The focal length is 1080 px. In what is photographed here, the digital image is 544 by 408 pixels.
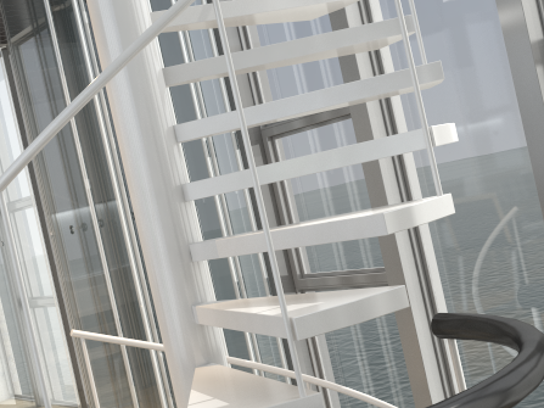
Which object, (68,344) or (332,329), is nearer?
(332,329)

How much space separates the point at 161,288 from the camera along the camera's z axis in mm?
3566

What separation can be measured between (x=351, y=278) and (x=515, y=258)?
0.98 metres

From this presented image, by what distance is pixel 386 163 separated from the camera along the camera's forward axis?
4.61 m

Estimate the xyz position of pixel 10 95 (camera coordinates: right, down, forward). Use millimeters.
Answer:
(-1866, -773, 7588)

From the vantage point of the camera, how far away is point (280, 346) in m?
5.36

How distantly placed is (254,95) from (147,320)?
125 centimetres

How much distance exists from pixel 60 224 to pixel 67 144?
51cm

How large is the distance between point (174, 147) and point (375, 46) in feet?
2.91

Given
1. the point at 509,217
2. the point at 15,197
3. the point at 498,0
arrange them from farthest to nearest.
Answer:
the point at 15,197
the point at 509,217
the point at 498,0

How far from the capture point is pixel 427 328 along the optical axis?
464 cm

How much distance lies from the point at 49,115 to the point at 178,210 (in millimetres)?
1765

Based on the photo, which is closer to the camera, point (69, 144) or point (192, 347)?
point (192, 347)

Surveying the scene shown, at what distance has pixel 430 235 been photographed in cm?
459

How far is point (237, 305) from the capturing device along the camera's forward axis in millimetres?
3287

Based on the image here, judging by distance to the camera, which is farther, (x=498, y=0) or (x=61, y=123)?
(x=498, y=0)

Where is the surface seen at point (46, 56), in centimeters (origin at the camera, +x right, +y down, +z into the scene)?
(-105, -69, 496)

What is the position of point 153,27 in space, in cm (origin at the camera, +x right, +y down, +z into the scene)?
(-29, -44, 265)

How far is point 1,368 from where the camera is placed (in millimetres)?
7297

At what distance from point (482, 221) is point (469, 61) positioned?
0.63 meters

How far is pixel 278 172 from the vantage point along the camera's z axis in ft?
11.1

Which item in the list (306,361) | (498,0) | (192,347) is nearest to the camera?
(192,347)

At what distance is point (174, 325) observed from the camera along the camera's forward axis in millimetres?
3561
